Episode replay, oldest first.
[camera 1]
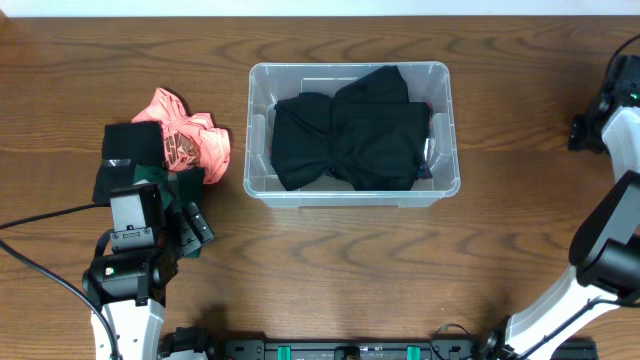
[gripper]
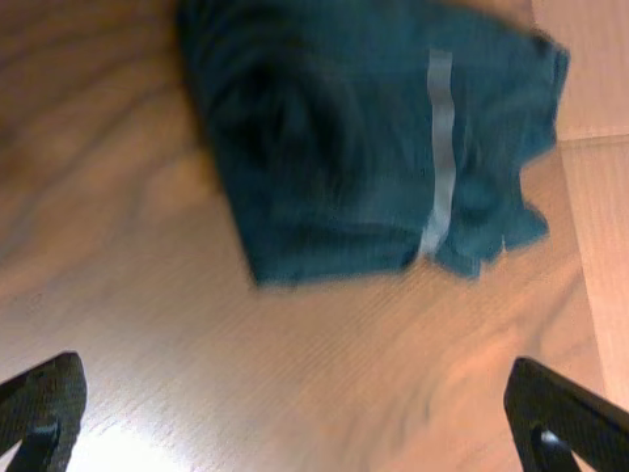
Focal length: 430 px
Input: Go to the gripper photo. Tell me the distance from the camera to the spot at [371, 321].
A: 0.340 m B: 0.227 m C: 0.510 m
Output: B
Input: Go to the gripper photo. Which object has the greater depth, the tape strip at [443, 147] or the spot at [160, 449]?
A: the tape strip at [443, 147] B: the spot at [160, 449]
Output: A
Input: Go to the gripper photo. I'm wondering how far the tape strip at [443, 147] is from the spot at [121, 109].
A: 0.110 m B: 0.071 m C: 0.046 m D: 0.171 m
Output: D
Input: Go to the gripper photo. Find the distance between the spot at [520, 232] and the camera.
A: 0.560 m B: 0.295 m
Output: B
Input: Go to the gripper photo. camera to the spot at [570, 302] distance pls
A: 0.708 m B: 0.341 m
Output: B
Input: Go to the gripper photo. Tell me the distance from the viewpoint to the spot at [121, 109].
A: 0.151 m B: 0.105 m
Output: A
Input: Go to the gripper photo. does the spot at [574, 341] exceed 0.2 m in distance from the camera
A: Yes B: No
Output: A
